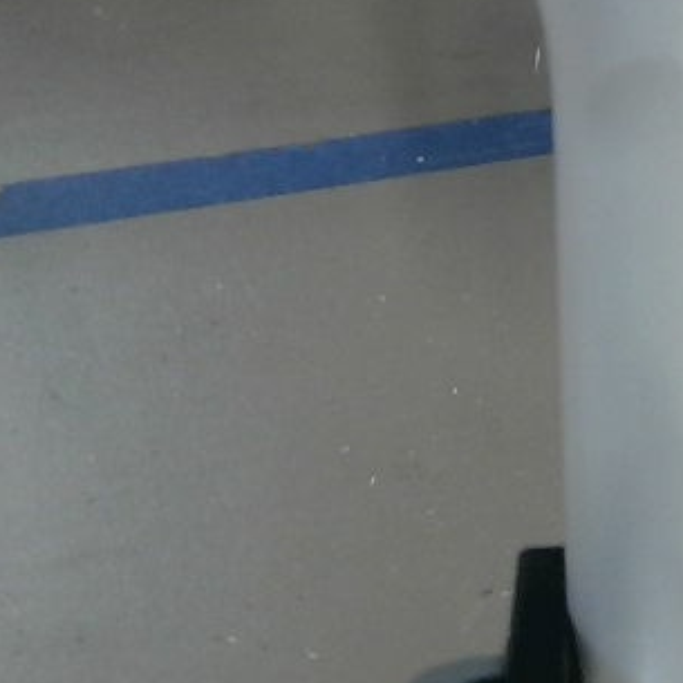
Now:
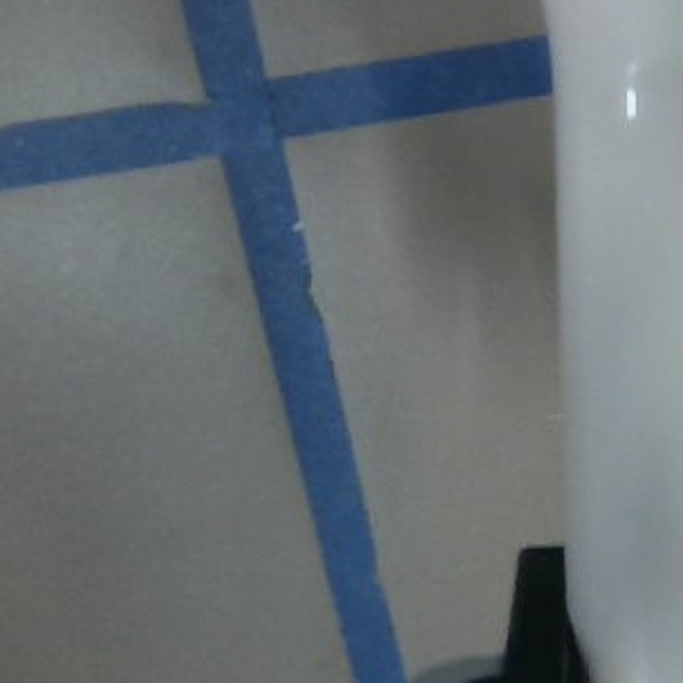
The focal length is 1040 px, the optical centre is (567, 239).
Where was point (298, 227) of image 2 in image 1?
out of view
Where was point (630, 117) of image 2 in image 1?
moved
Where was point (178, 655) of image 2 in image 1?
out of view
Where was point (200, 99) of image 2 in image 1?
out of view
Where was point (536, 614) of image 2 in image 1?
on the gripper
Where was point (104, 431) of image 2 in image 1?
out of view
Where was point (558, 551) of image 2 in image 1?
on the gripper
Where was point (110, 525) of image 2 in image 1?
out of view
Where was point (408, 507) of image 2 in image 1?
out of view
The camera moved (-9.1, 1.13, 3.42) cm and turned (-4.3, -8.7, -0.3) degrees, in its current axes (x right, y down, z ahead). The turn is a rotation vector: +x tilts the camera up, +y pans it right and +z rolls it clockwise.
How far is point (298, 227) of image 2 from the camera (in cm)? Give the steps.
Match in image 1: out of view, so can't triangulate
Depth ~ 17.3 cm
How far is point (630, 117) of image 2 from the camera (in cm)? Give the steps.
Match in image 1: it moved, so can't triangulate
Depth ~ 12.9 cm
